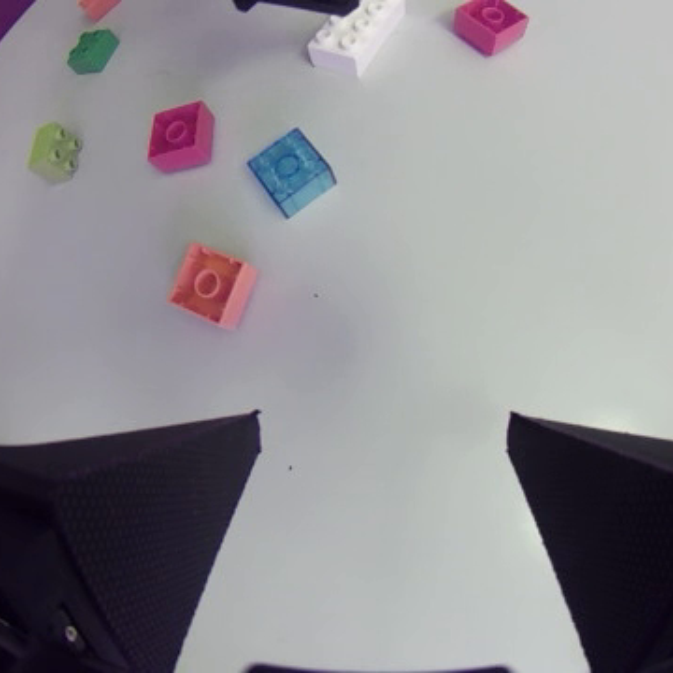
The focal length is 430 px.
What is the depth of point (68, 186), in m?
0.217
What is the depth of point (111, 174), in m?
0.215
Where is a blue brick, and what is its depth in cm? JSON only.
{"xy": [290, 169], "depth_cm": 19.0}
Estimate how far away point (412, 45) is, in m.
0.218
